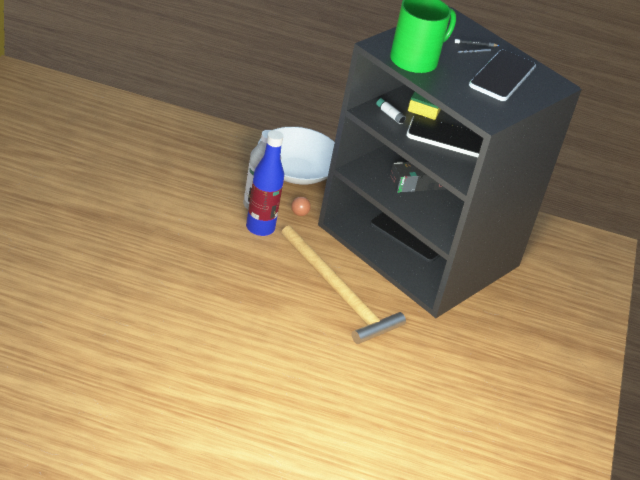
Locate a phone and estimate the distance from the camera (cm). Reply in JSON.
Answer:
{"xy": [502, 75], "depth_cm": 225.2}

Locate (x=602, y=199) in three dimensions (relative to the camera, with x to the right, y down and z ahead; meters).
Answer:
(0.904, -0.130, 3.979)

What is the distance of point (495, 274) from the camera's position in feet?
8.170

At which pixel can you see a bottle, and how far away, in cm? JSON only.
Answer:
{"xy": [266, 188], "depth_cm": 242.4}

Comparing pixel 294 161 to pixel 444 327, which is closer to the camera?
pixel 444 327

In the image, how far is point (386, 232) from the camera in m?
2.539

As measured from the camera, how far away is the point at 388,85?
2.415m

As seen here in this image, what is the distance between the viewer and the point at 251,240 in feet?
8.163

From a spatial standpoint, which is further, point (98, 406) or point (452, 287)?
point (452, 287)

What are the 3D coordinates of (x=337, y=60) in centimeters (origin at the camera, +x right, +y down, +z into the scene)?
(6.1, -62.9, 435.4)

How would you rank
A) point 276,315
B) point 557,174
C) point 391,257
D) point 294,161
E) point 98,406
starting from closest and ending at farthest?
point 98,406 < point 276,315 < point 391,257 < point 294,161 < point 557,174

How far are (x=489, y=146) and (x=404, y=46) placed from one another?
24.2 cm

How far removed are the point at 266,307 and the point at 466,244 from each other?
15.51 inches

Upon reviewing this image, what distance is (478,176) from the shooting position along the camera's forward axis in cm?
217.3

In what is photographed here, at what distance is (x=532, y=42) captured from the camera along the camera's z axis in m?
4.659

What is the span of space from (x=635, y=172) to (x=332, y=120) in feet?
3.346

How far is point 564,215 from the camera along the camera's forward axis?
3.884m

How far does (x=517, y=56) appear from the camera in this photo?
2.311 m

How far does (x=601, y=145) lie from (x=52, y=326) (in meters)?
2.492
